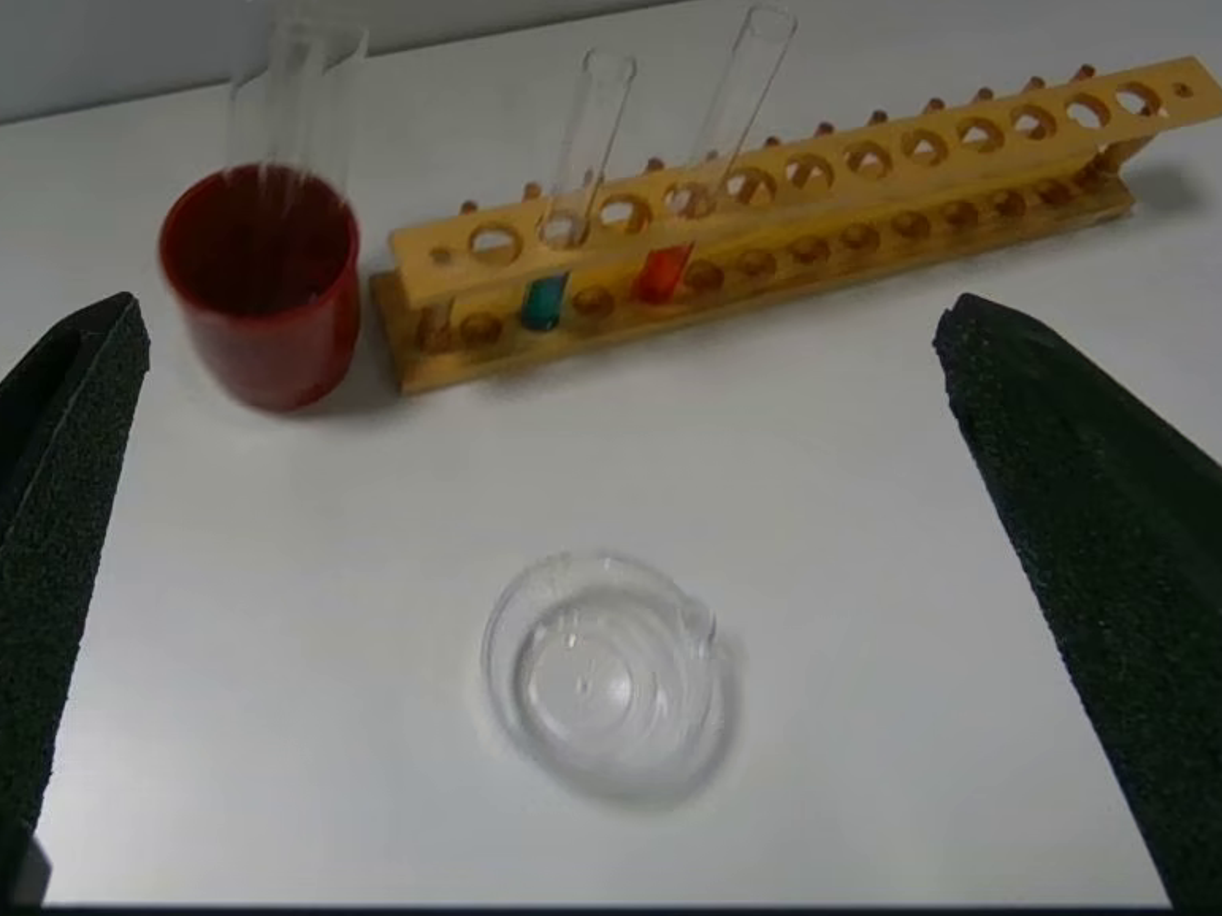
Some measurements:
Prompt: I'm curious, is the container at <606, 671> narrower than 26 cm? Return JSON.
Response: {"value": true}

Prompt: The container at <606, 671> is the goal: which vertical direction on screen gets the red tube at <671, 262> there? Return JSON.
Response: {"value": "down"}

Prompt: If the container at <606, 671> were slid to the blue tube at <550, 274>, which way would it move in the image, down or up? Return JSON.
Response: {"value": "up"}

